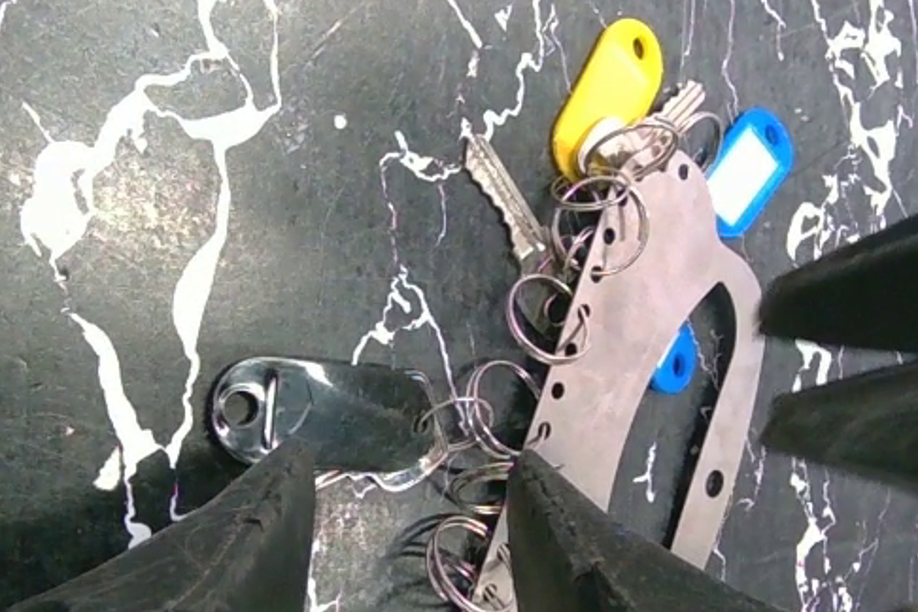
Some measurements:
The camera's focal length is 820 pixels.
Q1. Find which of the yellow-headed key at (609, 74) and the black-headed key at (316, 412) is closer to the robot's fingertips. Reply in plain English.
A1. The black-headed key, it's closer.

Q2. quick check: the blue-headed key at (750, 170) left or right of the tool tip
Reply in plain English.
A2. Right.

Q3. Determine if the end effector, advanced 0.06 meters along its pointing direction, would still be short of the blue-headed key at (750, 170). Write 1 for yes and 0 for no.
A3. 1

